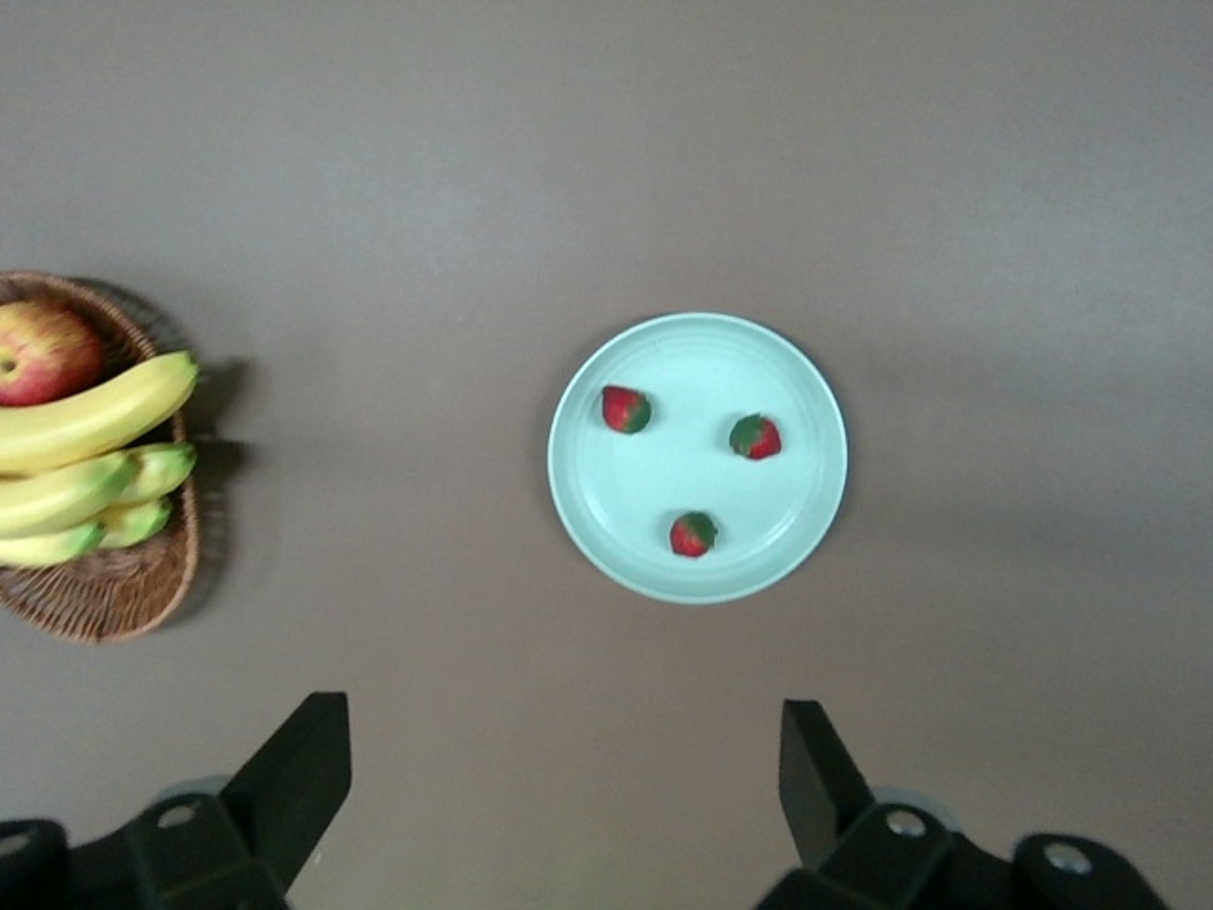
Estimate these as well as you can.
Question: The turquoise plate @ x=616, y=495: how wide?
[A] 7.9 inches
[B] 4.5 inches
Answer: A

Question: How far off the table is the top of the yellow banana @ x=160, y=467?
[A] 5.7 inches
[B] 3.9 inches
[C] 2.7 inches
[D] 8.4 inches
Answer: C

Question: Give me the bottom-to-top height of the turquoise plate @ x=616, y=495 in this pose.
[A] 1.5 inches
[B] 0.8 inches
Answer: B

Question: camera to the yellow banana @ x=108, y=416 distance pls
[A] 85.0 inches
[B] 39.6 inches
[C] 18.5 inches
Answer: C

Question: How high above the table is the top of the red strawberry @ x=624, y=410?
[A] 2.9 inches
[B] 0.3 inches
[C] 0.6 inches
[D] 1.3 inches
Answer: D

